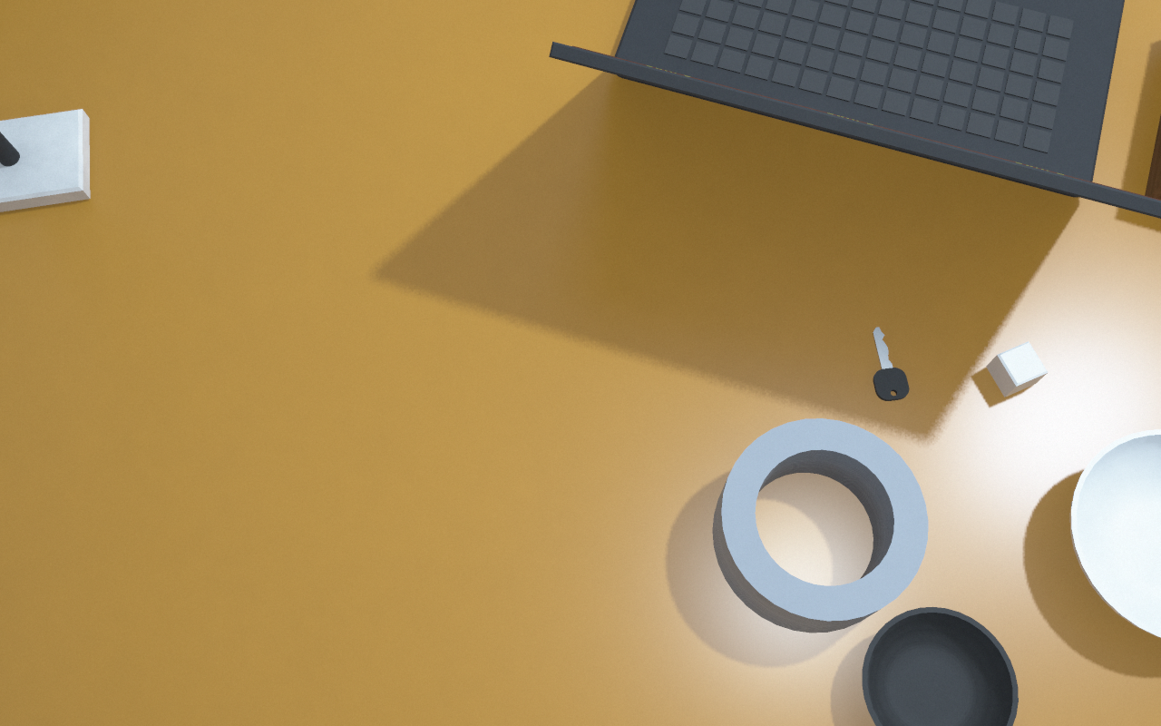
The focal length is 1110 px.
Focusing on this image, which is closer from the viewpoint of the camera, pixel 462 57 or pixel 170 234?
pixel 170 234

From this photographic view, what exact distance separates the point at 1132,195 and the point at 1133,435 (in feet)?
0.554

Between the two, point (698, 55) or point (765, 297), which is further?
point (698, 55)

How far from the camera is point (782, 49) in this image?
760 millimetres

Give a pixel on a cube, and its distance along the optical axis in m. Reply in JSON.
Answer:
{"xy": [1017, 368], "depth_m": 0.665}

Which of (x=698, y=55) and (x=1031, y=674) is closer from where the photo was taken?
(x=1031, y=674)

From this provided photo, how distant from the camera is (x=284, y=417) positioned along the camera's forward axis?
0.681m

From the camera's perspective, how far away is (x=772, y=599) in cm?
59.2

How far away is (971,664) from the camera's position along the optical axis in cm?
61.9

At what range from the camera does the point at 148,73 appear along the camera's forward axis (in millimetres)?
773

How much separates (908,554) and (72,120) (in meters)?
0.600

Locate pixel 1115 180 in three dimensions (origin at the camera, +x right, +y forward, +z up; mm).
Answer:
(356, 737, 122)

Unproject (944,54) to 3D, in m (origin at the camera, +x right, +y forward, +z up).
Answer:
(0.250, 0.759, 0.211)

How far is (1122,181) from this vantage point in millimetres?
736

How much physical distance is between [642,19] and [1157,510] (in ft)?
1.498

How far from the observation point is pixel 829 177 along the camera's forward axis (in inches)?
29.10

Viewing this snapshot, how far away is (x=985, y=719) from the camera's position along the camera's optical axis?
605mm

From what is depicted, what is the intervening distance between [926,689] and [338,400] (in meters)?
0.383

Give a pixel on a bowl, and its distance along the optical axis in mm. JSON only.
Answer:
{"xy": [938, 672], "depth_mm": 620}
